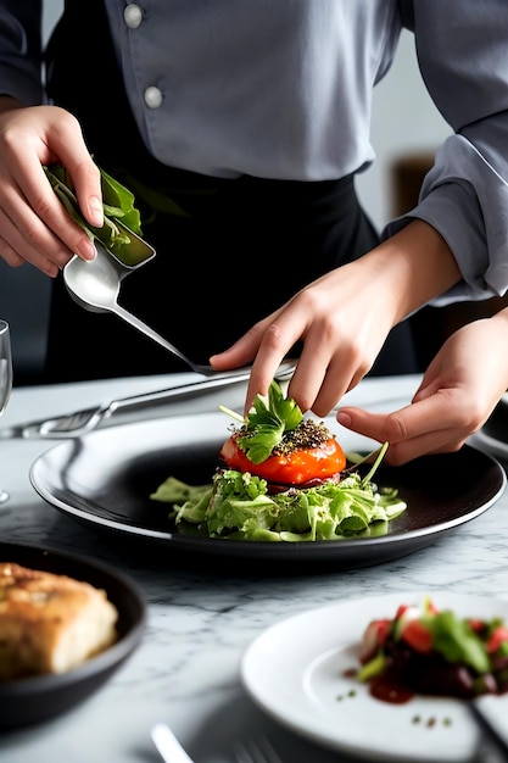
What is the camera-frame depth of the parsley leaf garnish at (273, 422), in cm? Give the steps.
Edge pixels: (293, 400), (243, 453)
True size across the line of sight ~ 4.7 cm
Size in the image = sqrt((293 - 243)**2 + (453 - 400)**2) = 73 px
Focal length ~ 1620 px
Depth = focal length * true size / size in the image = 1620 * 4.7 / 73 = 104.3 cm
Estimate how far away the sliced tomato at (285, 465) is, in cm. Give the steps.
Edge pixels: (223, 460), (345, 461)
True size across the line of sight ~ 7.9 cm
Size in the image = sqrt((345 - 223)**2 + (461 - 460)**2) = 122 px
Depth = focal length * true size / size in the image = 1620 * 7.9 / 122 = 104.9 cm
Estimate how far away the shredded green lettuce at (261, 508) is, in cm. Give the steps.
Edge pixels: (151, 498), (406, 508)
True size across the line of sight ~ 15.9 cm
Size in the image = sqrt((406 - 151)**2 + (508 - 498)**2) = 255 px
Depth = focal length * true size / size in the image = 1620 * 15.9 / 255 = 101.0 cm
